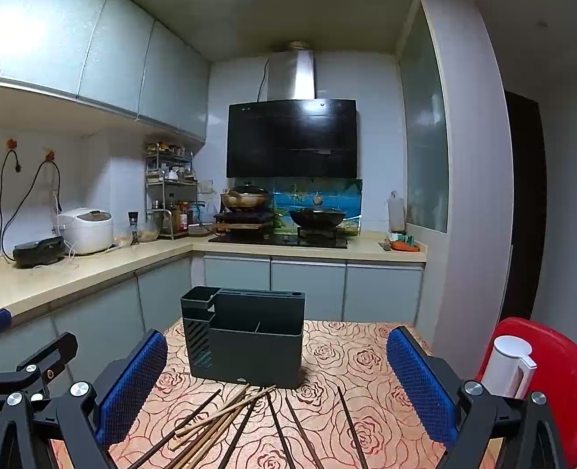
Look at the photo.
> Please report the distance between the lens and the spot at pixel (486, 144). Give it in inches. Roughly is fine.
33 in
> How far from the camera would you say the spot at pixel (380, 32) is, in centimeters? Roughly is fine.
132 cm
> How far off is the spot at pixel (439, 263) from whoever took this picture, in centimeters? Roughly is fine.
100 cm
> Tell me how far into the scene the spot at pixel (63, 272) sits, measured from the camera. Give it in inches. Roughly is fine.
28 in
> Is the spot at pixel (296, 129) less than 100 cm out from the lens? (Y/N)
N
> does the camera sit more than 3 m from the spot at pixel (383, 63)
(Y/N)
N
